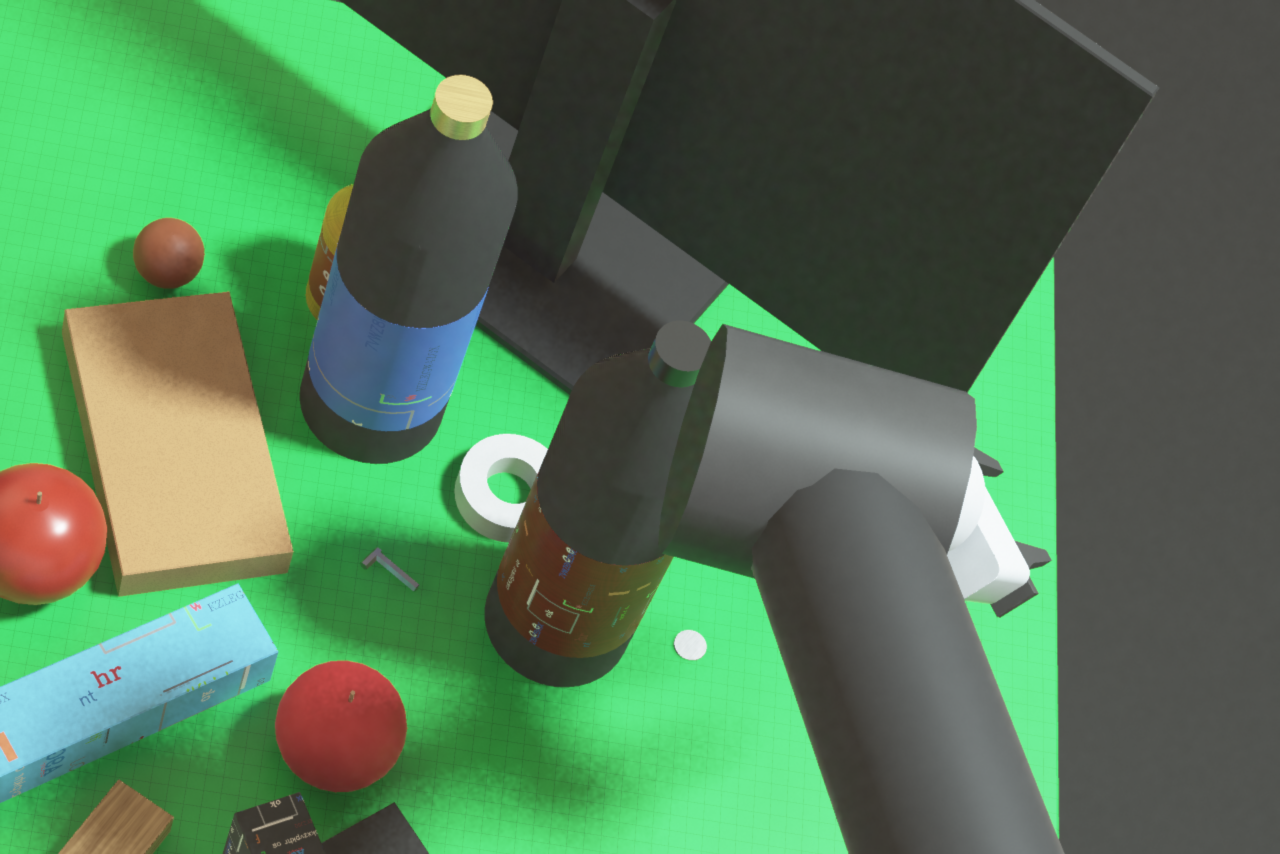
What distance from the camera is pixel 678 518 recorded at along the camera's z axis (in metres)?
1.345

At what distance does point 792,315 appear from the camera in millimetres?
1819

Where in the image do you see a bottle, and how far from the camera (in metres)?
(595,517), 1.599 metres

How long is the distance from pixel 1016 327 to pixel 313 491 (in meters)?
0.485

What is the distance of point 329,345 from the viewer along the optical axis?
1736mm

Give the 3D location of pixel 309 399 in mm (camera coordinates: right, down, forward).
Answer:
(-196, -16, 1796)

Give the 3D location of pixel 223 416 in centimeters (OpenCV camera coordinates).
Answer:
(-24.4, -0.6, 177.1)

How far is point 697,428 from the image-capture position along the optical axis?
4.479 feet

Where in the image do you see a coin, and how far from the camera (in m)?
[690, 645], 1.796 m

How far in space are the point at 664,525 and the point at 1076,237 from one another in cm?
175.0

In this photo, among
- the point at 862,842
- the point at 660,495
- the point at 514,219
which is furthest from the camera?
the point at 514,219

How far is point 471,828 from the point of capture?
1.707m

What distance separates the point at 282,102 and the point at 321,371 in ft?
0.802

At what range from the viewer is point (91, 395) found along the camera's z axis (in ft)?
5.767

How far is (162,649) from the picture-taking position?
167.5cm

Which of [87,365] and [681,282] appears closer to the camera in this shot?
[87,365]

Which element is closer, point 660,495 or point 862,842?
point 862,842

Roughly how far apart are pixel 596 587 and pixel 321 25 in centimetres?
50.0

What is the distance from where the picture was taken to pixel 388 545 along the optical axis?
1.785 m
